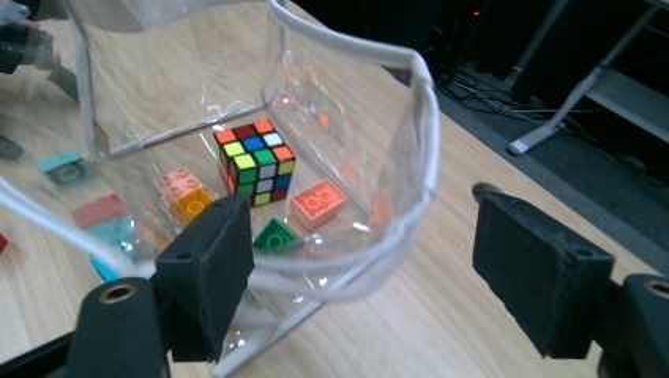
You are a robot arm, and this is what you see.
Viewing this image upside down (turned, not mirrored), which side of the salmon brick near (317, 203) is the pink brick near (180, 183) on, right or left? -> Right.
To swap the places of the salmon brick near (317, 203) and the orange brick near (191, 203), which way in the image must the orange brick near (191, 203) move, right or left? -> Right.
